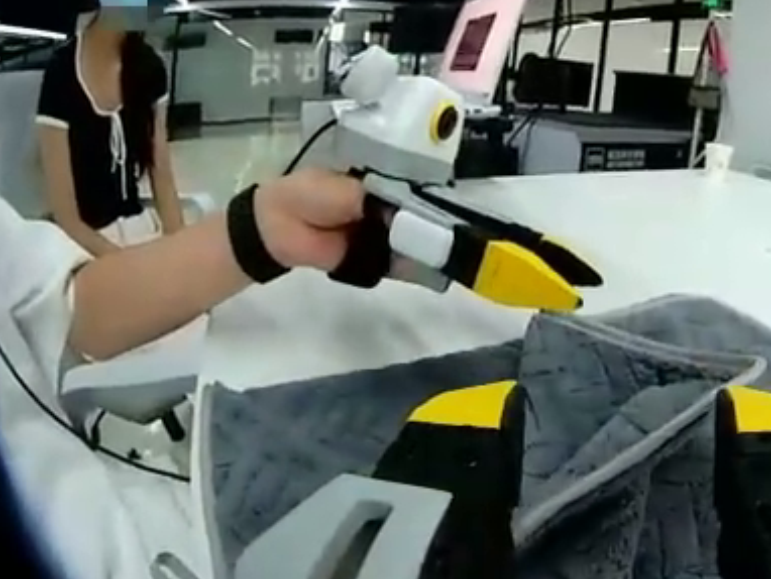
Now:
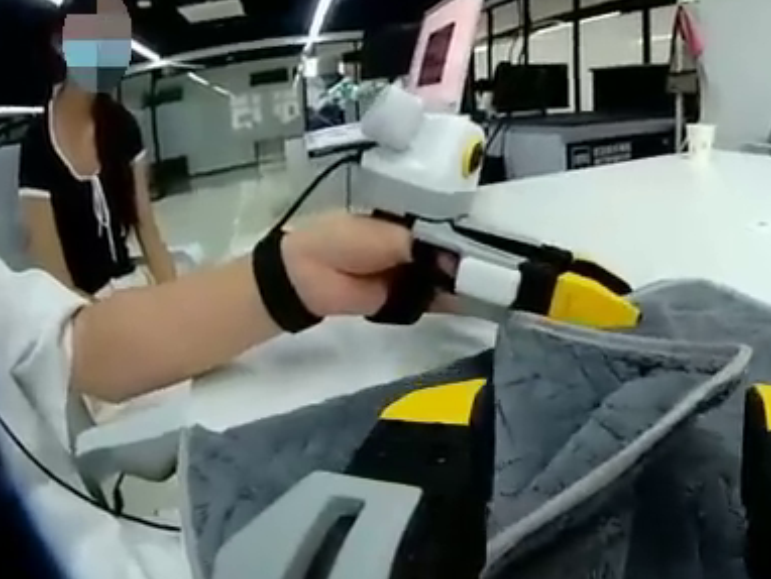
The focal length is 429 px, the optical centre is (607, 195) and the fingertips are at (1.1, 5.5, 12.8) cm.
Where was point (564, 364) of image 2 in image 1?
[588, 360]
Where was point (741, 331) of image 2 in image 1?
[743, 350]
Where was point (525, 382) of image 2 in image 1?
[551, 374]
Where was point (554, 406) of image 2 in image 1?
[578, 399]
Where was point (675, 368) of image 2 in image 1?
[692, 374]
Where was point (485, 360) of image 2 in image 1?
[512, 351]
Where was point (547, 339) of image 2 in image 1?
[576, 336]
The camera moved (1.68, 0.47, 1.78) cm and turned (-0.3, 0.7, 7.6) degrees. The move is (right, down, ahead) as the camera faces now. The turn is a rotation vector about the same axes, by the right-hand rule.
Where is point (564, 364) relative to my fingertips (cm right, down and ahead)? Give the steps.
In image 1: (588, 360)
Lens distortion: too large to triangulate
Estimated depth ≈ 18.8 cm
Right of the camera ≈ -2.0 cm
Down from the camera ≈ 7.9 cm
Offset = (right, down, depth) - fingertips = (-2.0, 7.9, 18.8) - (1.1, 5.5, 12.8) = (-3.1, 2.4, 6.0) cm
Would the fingertips close on that exact spot? no
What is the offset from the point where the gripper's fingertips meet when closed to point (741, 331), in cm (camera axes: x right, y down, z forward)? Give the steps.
In image 1: (743, 350)
Lens distortion: too large to triangulate
Estimated depth ≈ 24.2 cm
Right of the camera ≈ 8.2 cm
Down from the camera ≈ 8.3 cm
Offset = (right, down, depth) - fingertips = (8.2, 8.3, 24.2) - (1.1, 5.5, 12.8) = (7.1, 2.8, 11.4) cm
Would the fingertips close on that exact spot? no
